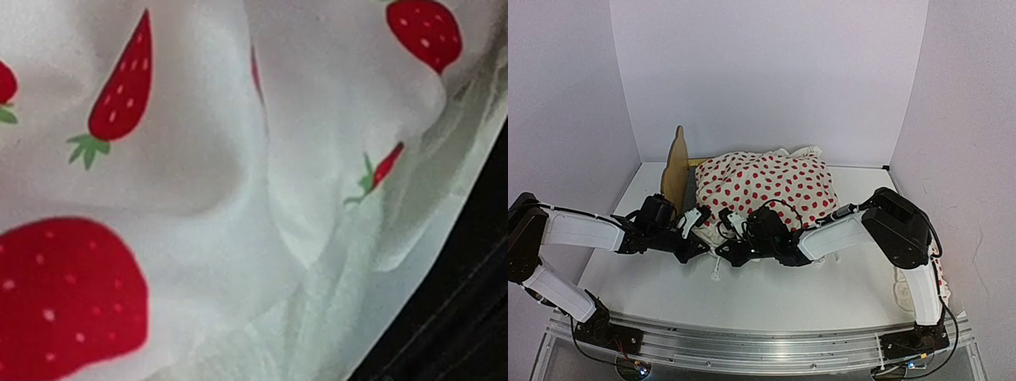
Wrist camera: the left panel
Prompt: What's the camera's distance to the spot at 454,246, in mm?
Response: 95 mm

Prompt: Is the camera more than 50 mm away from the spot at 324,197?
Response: yep

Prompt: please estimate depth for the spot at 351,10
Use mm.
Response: 91 mm

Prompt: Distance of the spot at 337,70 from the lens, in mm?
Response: 83 mm

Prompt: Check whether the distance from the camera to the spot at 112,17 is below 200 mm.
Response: yep

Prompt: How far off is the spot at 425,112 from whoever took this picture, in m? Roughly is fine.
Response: 0.09 m

